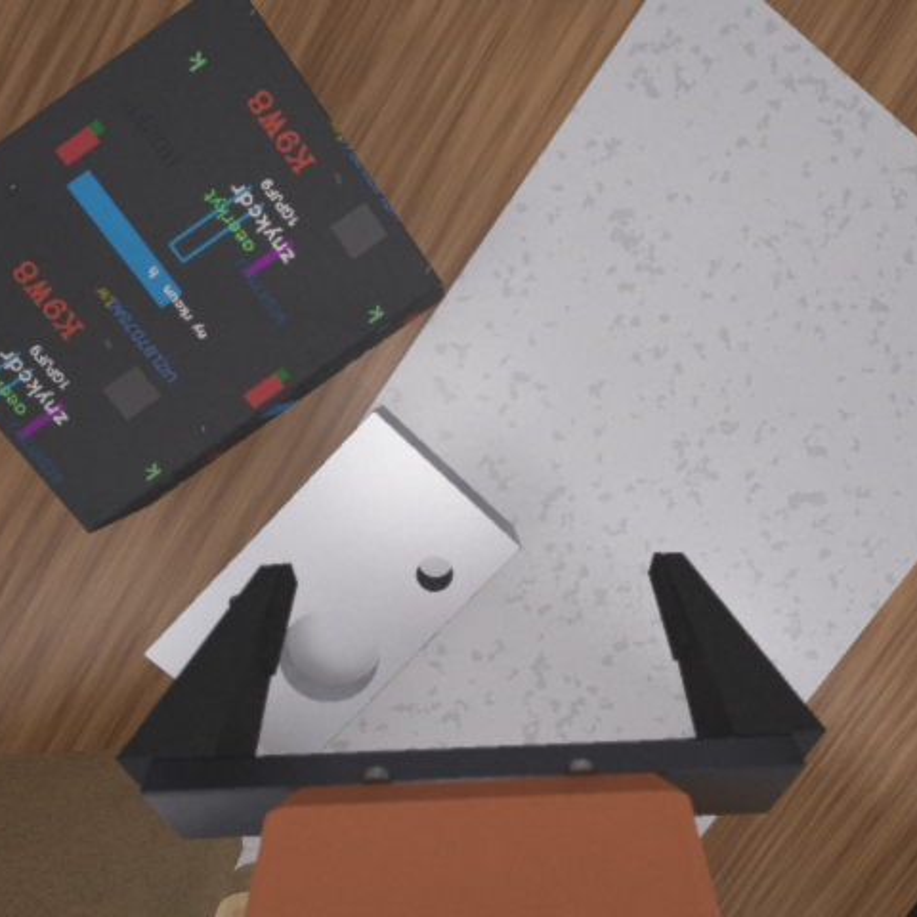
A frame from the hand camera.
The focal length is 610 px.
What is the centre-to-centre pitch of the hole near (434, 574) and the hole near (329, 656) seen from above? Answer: ~5.0cm
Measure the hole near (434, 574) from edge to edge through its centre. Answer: ~1.4cm
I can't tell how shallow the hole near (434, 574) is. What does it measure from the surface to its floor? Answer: ~1.6cm
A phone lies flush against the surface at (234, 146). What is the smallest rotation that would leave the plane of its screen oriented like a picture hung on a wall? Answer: ~90 deg
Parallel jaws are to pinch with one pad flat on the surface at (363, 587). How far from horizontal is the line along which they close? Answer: ~90 deg
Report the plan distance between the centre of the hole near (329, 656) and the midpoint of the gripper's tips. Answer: ~7.6cm
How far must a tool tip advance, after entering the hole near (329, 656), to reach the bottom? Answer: ~1.3cm
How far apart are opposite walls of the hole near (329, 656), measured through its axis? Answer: ~3.6cm
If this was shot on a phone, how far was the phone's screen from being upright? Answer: ~81 deg
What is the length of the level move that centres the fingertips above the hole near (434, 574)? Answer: ~2.9cm
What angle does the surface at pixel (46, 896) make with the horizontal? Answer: ~90 deg
